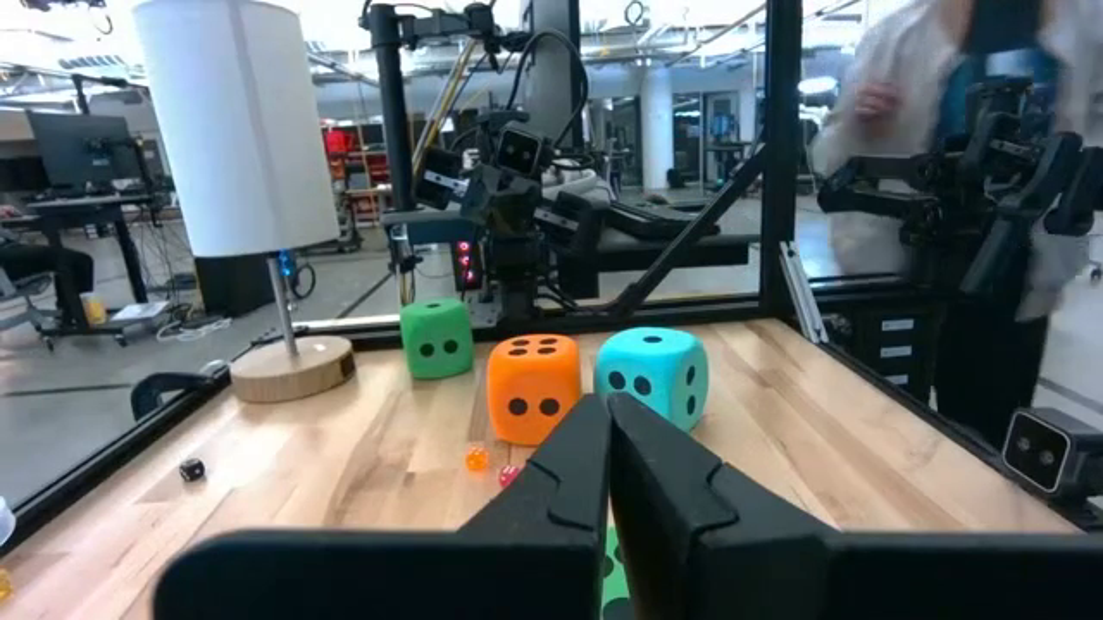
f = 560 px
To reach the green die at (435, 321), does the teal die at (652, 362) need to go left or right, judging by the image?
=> left
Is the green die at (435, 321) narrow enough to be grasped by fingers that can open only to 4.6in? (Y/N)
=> Y
